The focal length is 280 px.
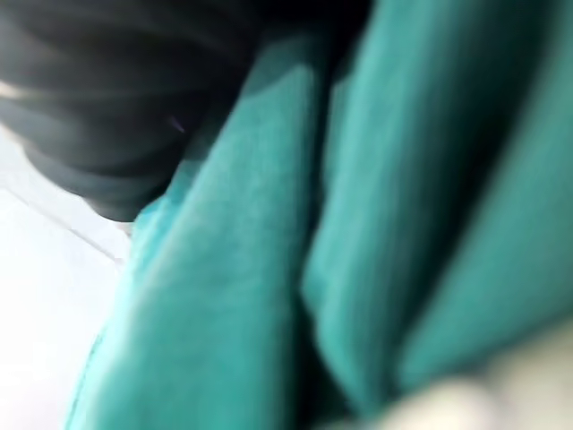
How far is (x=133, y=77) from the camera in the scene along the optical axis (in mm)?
63

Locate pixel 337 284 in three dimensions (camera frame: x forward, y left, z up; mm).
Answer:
(46, -11, -9)

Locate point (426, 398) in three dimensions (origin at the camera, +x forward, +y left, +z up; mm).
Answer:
(41, -23, -25)

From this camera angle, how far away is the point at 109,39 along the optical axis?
55mm

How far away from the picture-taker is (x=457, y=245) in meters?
0.044

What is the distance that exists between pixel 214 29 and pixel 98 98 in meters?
0.036

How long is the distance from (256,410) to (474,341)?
3.4 centimetres

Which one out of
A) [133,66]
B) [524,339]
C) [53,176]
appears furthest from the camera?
[53,176]

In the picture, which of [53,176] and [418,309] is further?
[53,176]

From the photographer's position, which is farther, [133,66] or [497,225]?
[133,66]

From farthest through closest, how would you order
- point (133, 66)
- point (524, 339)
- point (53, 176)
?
1. point (53, 176)
2. point (133, 66)
3. point (524, 339)

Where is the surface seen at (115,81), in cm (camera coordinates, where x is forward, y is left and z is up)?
(6.4, 3.5, 3.3)

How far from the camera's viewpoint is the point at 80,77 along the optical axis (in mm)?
64

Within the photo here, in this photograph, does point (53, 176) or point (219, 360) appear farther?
point (53, 176)

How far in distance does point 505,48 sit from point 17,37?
0.282ft

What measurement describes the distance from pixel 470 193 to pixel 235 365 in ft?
0.149

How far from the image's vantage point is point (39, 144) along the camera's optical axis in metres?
0.081

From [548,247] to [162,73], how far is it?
0.075 metres

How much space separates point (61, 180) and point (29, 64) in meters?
0.040

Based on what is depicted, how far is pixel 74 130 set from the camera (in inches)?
2.99

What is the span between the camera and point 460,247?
0.044m

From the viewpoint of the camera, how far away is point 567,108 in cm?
3.6

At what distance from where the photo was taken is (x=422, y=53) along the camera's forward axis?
0.041 meters
